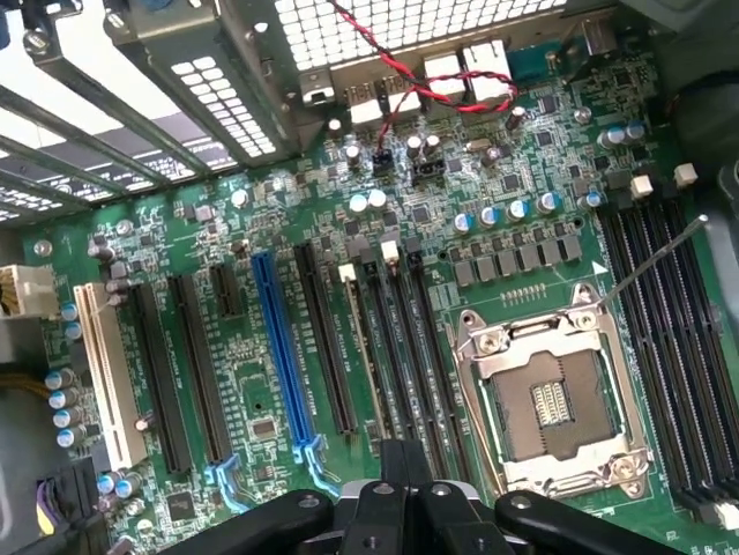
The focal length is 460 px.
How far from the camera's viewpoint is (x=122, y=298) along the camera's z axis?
0.21 meters

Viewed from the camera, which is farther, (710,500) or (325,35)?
(710,500)

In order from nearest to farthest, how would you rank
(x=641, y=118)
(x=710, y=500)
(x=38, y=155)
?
(x=38, y=155), (x=710, y=500), (x=641, y=118)

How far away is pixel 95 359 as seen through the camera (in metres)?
0.20

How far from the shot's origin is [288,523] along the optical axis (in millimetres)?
90

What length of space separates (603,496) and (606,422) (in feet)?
0.12

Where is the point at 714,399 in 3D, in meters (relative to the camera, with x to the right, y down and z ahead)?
(0.162, 0.055, 0.211)

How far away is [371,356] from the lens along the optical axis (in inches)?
8.48

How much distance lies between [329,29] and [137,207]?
12.8 centimetres

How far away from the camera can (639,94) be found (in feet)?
0.72

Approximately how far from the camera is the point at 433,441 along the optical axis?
0.21 m

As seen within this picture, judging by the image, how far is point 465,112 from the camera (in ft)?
0.72

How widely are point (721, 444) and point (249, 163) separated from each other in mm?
257

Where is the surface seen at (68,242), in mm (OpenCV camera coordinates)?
(-148, -20, 222)

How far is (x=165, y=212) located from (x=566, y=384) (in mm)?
209

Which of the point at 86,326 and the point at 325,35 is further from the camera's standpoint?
the point at 86,326

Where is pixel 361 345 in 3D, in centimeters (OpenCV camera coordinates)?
(-0.3, 2.9, 21.5)

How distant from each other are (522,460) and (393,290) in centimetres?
9.9

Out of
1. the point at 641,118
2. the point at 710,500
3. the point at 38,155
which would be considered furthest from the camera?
the point at 641,118

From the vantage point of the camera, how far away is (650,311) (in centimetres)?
21.0

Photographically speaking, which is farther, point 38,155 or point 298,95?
point 298,95

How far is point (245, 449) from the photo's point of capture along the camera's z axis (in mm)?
216

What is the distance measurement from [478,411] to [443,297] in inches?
2.18
